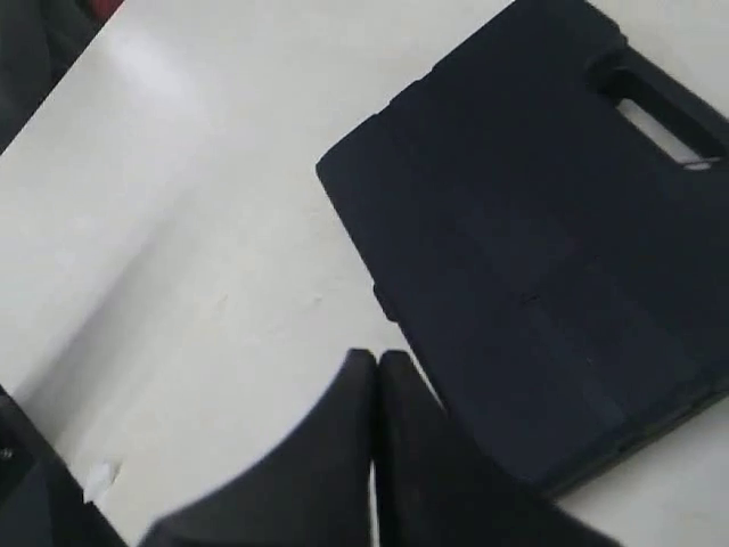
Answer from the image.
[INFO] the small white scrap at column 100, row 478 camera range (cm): 44
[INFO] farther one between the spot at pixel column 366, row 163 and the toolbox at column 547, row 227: spot at pixel column 366, row 163
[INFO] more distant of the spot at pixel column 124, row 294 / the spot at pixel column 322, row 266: spot at pixel column 124, row 294
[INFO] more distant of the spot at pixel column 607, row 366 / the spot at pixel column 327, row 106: spot at pixel column 327, row 106
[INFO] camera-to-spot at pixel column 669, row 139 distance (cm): 35
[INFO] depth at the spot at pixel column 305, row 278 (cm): 44
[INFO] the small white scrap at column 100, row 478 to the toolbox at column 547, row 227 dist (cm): 38
